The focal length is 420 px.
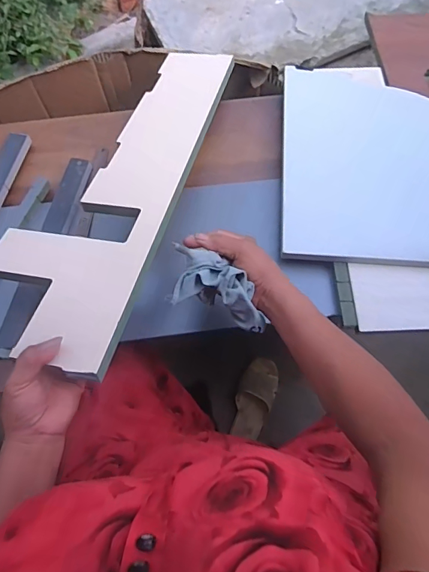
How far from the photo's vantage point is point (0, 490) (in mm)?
384

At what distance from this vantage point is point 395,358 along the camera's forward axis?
113.1cm

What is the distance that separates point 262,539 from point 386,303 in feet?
1.33

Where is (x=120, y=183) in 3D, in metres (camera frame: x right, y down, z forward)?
(-0.123, -0.135, 0.550)

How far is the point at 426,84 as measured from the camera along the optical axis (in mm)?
737

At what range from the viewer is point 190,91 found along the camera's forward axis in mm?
663

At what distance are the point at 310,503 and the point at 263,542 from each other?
0.130 ft

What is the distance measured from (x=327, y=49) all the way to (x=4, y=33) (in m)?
1.08

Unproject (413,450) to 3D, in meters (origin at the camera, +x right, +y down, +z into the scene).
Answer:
(0.158, 0.131, 0.333)

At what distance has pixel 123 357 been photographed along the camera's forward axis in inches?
25.82

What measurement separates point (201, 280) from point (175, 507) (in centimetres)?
24.3

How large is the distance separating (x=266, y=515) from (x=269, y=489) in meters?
0.02

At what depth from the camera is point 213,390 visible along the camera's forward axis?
1.02 metres

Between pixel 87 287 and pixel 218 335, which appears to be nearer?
pixel 87 287

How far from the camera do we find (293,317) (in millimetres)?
445

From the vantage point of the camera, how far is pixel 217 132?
701 mm

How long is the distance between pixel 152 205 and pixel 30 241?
0.15 meters

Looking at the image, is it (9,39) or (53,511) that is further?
(9,39)

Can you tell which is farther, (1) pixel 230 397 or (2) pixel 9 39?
(2) pixel 9 39

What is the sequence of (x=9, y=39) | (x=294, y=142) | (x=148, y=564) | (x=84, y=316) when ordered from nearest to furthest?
1. (x=148, y=564)
2. (x=84, y=316)
3. (x=294, y=142)
4. (x=9, y=39)

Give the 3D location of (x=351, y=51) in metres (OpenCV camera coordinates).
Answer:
(0.470, -0.804, 1.440)

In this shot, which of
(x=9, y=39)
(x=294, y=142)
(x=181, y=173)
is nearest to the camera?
(x=181, y=173)

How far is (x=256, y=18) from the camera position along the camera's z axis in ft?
4.97
